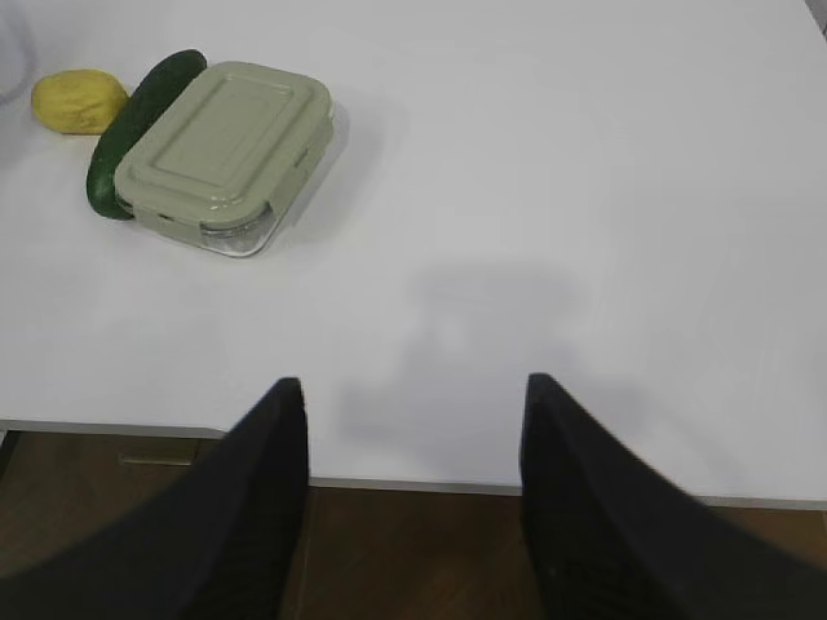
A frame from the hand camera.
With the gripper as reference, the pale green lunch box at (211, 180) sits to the left.
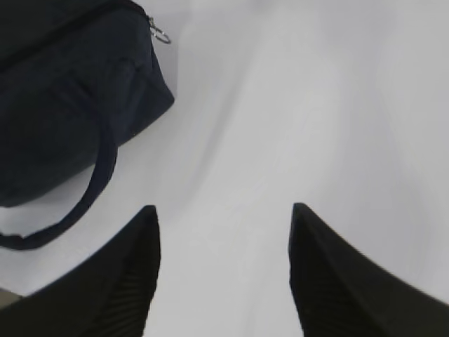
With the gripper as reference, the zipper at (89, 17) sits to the left.
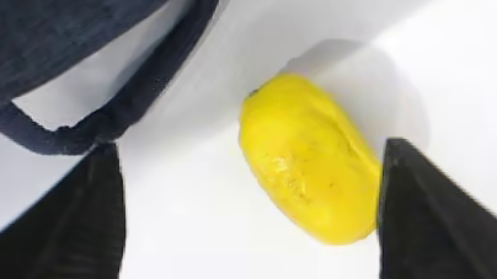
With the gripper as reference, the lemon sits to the right.
